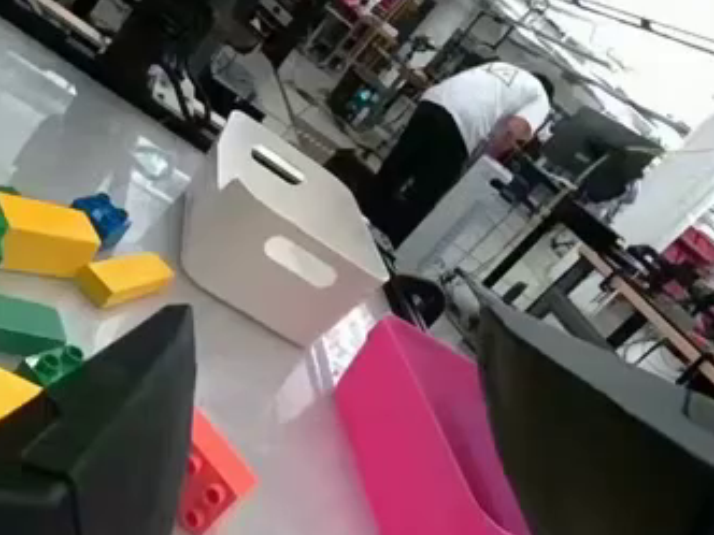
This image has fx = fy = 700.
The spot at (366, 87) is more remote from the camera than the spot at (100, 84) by 186.4 inches.
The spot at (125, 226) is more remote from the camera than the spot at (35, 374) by 6.4 inches.
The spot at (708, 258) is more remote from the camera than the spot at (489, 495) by 151.2 inches.
